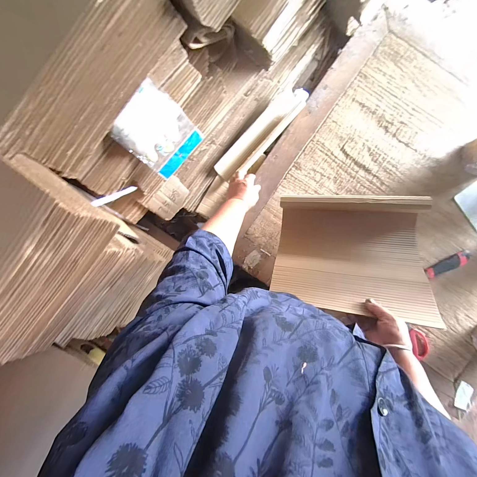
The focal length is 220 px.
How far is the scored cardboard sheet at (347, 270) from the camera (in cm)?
54.7
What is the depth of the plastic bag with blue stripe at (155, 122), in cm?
48.0
